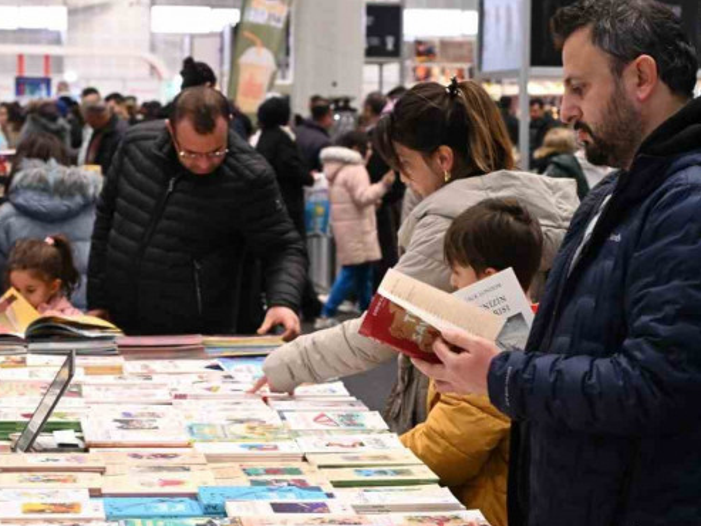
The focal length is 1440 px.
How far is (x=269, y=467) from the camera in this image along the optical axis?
2.74 m

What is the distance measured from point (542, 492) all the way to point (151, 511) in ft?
2.13

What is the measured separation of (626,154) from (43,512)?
1109 mm

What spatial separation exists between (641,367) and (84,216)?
5198mm

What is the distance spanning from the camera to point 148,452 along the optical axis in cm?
283

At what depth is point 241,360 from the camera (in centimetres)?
391

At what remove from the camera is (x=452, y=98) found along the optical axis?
3.27m

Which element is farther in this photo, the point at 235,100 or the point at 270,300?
the point at 235,100

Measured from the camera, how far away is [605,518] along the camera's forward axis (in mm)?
2253

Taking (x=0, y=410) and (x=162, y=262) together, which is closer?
(x=0, y=410)

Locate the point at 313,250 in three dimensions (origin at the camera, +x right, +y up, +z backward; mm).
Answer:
(-328, 107, -12707)

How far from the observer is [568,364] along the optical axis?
7.15 feet

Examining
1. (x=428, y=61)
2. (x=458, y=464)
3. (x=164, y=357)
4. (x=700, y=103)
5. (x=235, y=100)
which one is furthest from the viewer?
(x=428, y=61)

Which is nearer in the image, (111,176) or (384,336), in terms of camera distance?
(384,336)

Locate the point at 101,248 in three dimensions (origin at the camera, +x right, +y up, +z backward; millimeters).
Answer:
(-834, 50, -4776)

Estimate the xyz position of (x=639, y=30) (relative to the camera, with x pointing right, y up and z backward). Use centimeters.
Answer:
(44, 35, -221)

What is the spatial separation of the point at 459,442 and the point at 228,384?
81cm

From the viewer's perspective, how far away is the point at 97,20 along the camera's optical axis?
31286mm

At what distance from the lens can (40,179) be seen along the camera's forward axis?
683 centimetres

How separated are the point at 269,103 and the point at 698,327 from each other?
7.48 meters

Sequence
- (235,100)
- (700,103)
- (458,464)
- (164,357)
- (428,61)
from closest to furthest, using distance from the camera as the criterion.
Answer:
1. (700,103)
2. (458,464)
3. (164,357)
4. (235,100)
5. (428,61)

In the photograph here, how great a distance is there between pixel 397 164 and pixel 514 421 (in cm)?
89

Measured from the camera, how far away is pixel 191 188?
445 cm
